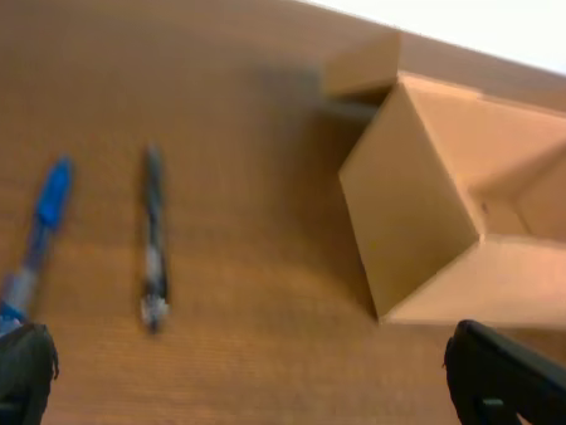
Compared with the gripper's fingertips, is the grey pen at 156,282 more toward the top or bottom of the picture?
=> top
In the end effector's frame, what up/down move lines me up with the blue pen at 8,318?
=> down by 7.3 centimeters
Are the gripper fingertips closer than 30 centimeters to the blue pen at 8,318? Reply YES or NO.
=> YES
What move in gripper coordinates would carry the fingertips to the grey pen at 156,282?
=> left by 5.9 centimeters, down by 7.8 centimeters, forward by 12.4 centimeters
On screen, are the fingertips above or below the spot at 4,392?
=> above
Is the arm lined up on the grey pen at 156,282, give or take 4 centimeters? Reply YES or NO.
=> NO
